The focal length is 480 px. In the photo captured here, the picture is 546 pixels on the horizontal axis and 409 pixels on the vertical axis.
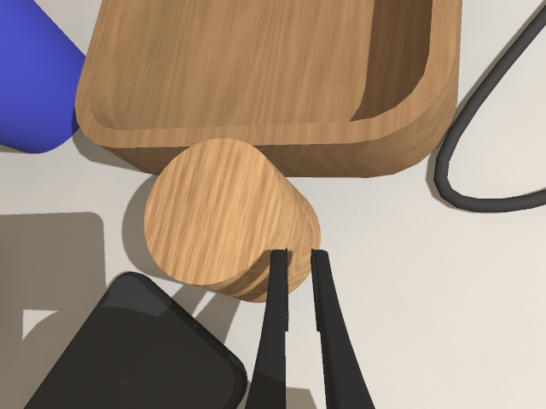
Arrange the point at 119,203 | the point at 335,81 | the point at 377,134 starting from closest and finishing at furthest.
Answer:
the point at 377,134 → the point at 335,81 → the point at 119,203

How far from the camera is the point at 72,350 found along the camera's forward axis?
0.656 feet

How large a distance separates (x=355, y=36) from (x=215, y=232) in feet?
0.358

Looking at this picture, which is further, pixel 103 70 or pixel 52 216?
pixel 52 216

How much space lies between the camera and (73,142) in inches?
9.85

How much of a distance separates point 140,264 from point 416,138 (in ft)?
0.417

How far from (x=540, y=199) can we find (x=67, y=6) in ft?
0.902

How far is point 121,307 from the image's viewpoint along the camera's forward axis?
0.198 meters

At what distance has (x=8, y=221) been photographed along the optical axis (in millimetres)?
250

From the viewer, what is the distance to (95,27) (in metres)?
0.222

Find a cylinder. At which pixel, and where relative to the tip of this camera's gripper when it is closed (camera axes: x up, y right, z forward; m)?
[229,221], offset (0.010, -0.021, 0.010)

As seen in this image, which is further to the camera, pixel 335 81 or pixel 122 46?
pixel 122 46

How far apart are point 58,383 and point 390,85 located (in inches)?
7.13

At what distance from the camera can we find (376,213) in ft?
0.586

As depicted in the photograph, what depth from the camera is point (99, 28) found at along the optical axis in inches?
8.70

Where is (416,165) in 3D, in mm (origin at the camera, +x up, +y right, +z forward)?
(14, 54, 179)

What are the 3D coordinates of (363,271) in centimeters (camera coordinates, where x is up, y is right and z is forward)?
(-2.4, 3.3, 17.4)

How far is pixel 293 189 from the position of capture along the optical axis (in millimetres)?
167
